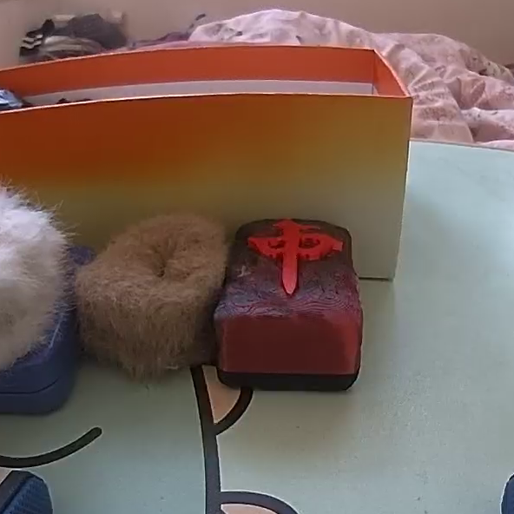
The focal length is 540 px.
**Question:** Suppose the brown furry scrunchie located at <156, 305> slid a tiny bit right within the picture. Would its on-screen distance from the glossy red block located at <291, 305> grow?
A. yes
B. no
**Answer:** B. no

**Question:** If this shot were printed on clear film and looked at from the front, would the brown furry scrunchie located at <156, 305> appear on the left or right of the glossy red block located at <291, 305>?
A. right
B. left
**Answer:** B. left

